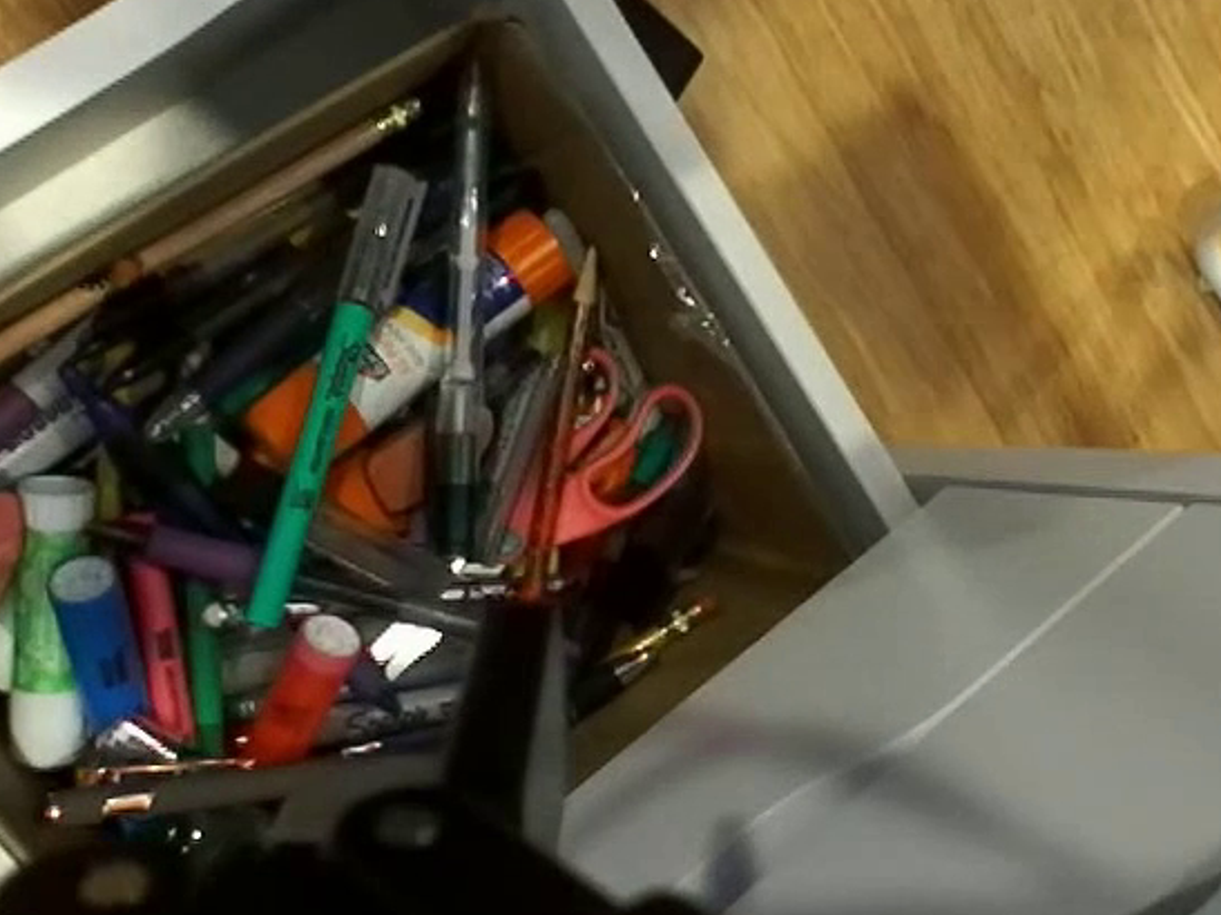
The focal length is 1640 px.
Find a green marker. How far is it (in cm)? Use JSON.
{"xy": [389, 206], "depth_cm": 46.4}
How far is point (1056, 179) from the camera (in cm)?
104.4
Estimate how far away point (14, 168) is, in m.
0.430
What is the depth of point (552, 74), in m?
0.453
